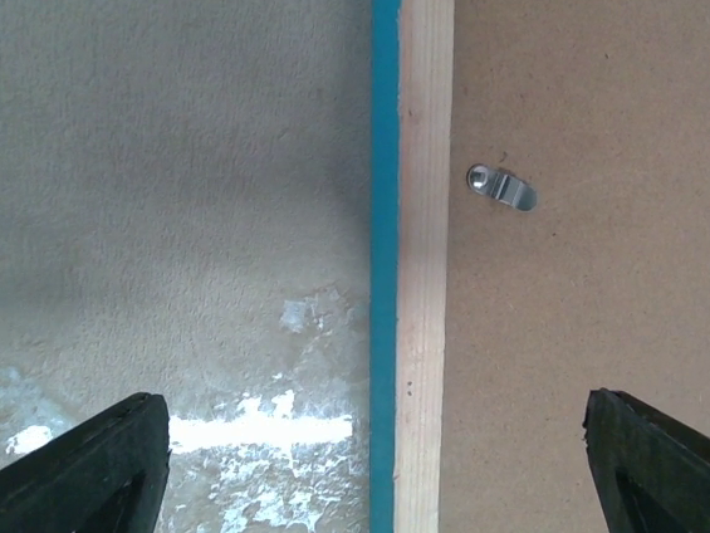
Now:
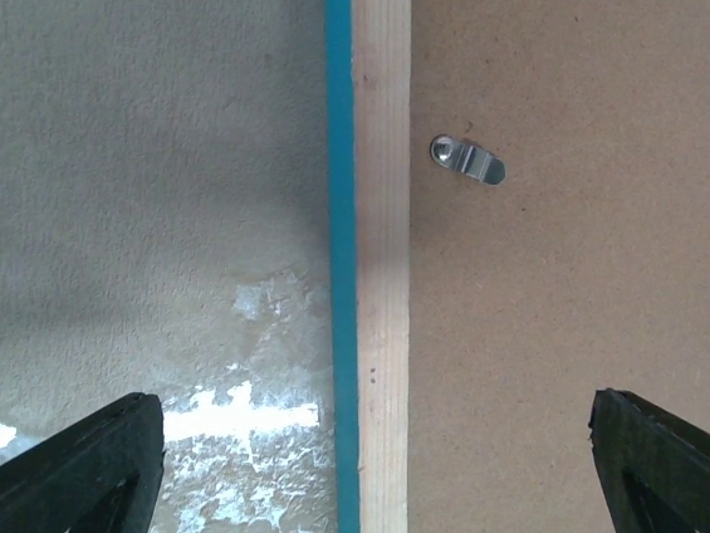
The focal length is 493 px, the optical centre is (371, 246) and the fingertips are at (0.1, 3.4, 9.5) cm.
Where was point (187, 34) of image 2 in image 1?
[249, 71]
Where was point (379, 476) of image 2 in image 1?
[413, 485]
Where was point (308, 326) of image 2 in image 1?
[348, 340]
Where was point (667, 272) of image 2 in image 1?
[694, 297]
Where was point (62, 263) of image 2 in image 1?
[130, 276]
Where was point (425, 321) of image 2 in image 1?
[458, 338]
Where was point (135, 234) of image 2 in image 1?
[195, 251]
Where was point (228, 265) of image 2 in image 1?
[277, 281]
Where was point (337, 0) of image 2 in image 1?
[385, 43]
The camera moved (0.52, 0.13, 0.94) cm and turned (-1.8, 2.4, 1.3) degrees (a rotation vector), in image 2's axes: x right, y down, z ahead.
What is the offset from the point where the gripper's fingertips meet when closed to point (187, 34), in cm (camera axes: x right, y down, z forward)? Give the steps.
Same point in image 1: (249, 71)
Lens distortion: small
Corrected for the turn = (249, 71) rotated by (1.8, -2.4, -1.3) degrees = (221, 54)
Parallax in x = 221 - 187 = 34 px
Pixels from centre = 221 - 371 = -150 px
Depth = (focal length · move right - pixels from centre · move ahead) / parallax = (493 · 0.52 - (-150) · 0.94) / 34 = (256.36 - (-141)) / 34 = 397.36 / 34 = 11.7 cm
Right of the camera = (x - centre x) · depth / focal length = (187 - 371) · 11.7 / 493 = -4.4 cm
Down from the camera = (y - centre y) · depth / focal length = (34 - 246) · 11.7 / 493 = -5.0 cm
From the fingertips = (right, down, depth) - fingertips = (-4.4, -5.0, 11.7) - (0.1, 3.4, 9.5) = (-4.5, -8.4, 2.2) cm
Between the fingers? no
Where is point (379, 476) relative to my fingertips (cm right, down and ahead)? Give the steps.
Same point in image 1: (413, 485)
Lens distortion: small
Corrected for the turn = (413, 485) rotated by (1.8, -2.4, -1.3) degrees = (397, 465)
Parallax in x = 397 - 379 = 18 px
Pixels from centre = 397 - 371 = 26 px
Depth = (focal length · move right - pixels from centre · move ahead) / parallax = (493 · 0.52 - 26 · 0.94) / 18 = (256.36 - 24.44) / 18 = 231.92 / 18 = 12.9 cm
Right of the camera = (x - centre x) · depth / focal length = (379 - 371) · 12.9 / 493 = 0.2 cm
Down from the camera = (y - centre y) · depth / focal length = (476 - 246) · 12.9 / 493 = 6.0 cm
From the fingertips = (right, down, depth) - fingertips = (0.2, 6.0, 12.9) - (0.1, 3.4, 9.5) = (0.1, 2.6, 3.4) cm
Between the fingers? no
